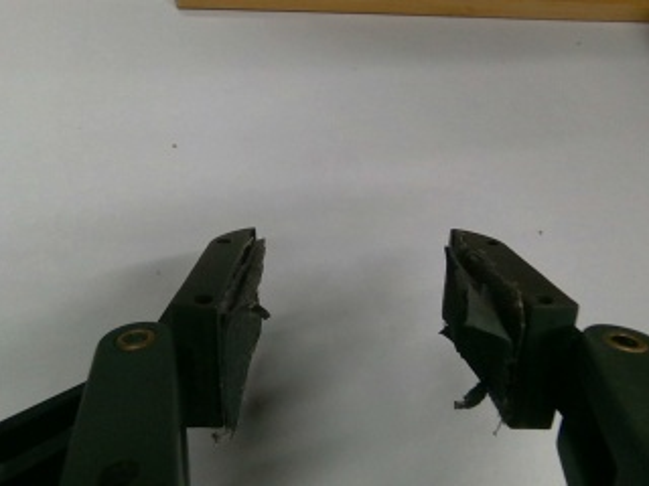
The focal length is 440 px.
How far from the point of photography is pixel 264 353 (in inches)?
4.89

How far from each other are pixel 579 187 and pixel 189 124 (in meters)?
0.163

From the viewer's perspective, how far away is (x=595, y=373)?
6.2 cm

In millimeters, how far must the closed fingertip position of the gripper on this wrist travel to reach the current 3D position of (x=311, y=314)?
27

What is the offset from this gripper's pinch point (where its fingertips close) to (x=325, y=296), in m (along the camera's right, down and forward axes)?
(-0.007, 0.009, 0.023)

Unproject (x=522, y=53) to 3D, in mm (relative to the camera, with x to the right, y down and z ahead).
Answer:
(103, -99, 230)

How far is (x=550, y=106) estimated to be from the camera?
8.43 inches

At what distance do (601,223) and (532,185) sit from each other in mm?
33

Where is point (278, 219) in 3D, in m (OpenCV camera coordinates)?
(-0.015, -0.008, 0.145)

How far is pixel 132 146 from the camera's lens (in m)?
0.144

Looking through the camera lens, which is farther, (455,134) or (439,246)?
(455,134)

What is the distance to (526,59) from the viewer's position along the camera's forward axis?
0.747 feet

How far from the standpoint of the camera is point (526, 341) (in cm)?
7.0

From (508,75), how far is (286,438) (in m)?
0.195

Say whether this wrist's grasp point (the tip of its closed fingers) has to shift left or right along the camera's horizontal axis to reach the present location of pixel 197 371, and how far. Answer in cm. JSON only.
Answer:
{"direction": "left", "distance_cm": 2.9}

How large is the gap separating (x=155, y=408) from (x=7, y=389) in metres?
0.074

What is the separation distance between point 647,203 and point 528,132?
6.2cm

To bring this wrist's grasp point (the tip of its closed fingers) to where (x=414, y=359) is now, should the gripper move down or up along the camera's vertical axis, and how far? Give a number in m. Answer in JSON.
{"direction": "down", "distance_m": 0.028}

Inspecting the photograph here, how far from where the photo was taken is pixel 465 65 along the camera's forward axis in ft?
0.693

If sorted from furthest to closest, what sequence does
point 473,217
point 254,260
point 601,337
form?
1. point 473,217
2. point 254,260
3. point 601,337

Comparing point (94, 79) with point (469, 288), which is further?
point (94, 79)

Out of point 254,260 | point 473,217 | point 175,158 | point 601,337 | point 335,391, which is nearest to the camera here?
point 601,337

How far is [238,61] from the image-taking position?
174mm

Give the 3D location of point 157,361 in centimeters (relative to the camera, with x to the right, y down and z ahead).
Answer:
(-2.5, 1.8, 6.5)

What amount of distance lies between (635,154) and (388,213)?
0.467 feet

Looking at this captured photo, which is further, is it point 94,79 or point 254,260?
point 94,79

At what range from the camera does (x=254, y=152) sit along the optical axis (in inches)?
6.11
